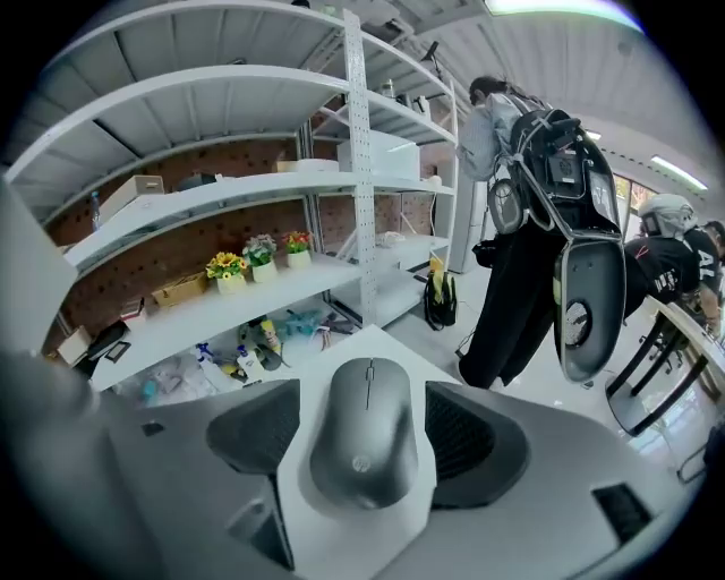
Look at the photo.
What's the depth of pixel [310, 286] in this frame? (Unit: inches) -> The depth is 27.5 in.
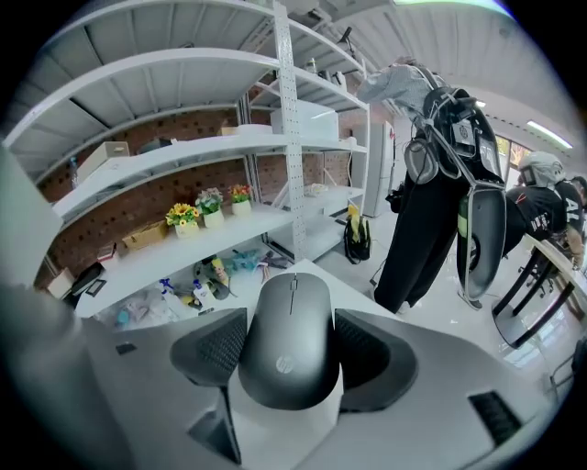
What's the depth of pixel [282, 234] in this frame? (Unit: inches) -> The depth is 58.7 in.
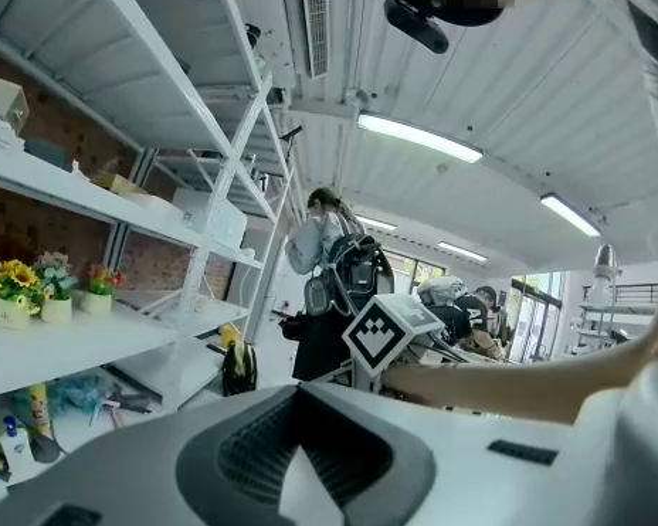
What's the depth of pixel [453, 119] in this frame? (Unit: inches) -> The depth is 73.3 in.
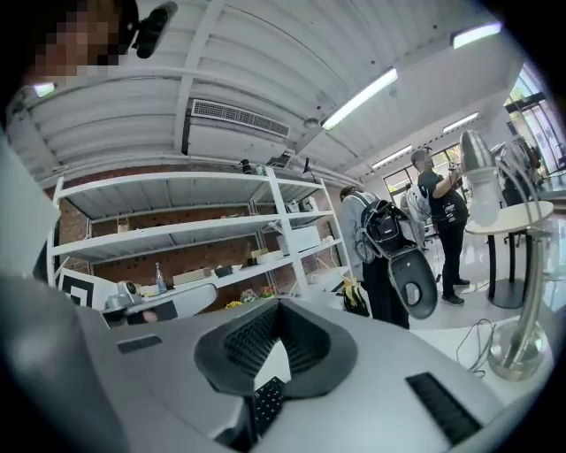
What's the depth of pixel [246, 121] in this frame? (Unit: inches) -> The depth is 50.5 in.
